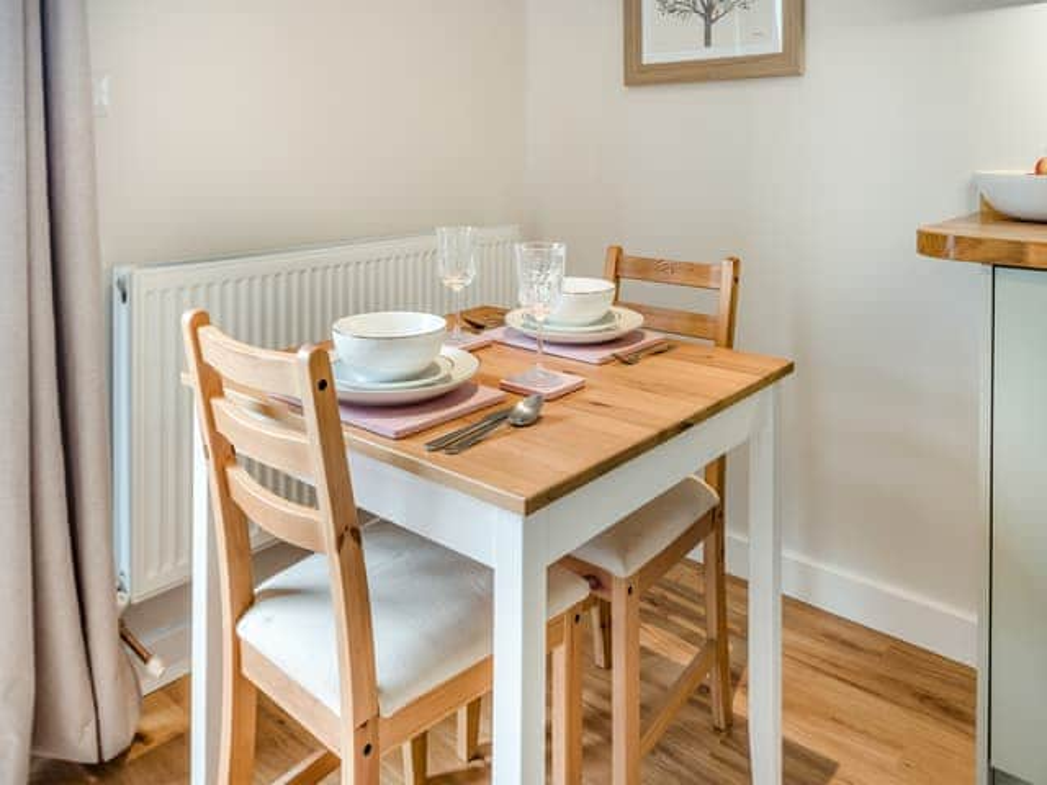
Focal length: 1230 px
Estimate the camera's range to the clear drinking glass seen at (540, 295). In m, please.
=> 2.031 m.
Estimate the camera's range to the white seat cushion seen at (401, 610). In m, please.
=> 1.809 m.
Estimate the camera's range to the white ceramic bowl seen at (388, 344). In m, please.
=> 1.865 m.
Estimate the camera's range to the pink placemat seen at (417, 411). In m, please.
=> 1.867 m.
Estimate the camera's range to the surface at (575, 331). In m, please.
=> 2.235 m.
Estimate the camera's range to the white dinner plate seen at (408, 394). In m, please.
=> 1.866 m.
